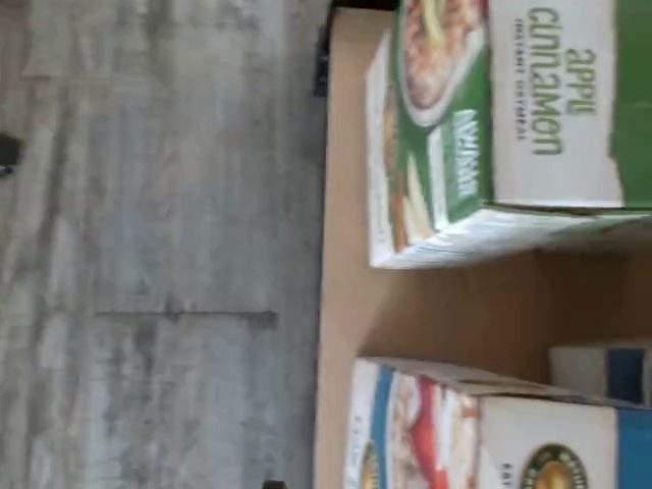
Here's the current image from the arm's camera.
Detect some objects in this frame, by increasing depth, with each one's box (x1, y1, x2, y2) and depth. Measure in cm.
1. green oatmeal box: [366, 0, 652, 268]; 19.1 cm
2. white and blue food box: [343, 359, 652, 489]; 23.8 cm
3. white and blue food box: [549, 339, 652, 408]; 30.6 cm

